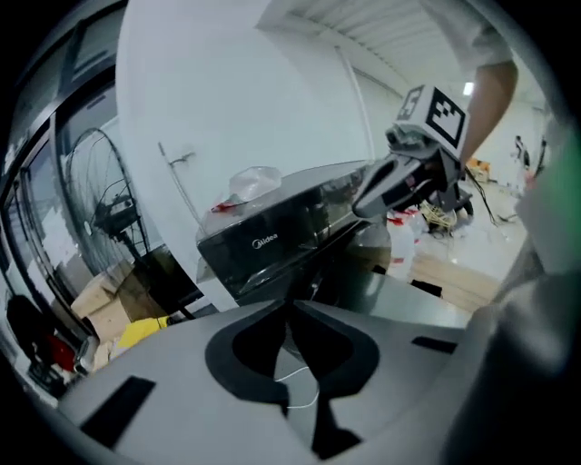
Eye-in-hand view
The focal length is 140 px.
**hey which is further back, the spot at (273, 113) or the spot at (250, 262)
(1) the spot at (273, 113)
(2) the spot at (250, 262)**
(1)

**For my depth test, please say which of the machine located at (273, 246) and the spot at (227, 129) is the farther object.
(1) the spot at (227, 129)
(2) the machine located at (273, 246)**
(1)

**What depth does the camera see the spot at (221, 304) at?
(1) 14.2 centimetres
(2) 26.8 centimetres
(3) 50.7 centimetres
(4) 95.9 centimetres**
(4)

**How much distance separates the camera from the spot at (325, 113)?
(1) 212.9 centimetres
(2) 105.4 centimetres**
(2)

**I'd like the distance from the camera to the spot at (208, 276).
(1) 72.5 centimetres
(2) 285.5 centimetres
(3) 143.8 centimetres
(4) 36.5 centimetres**
(1)

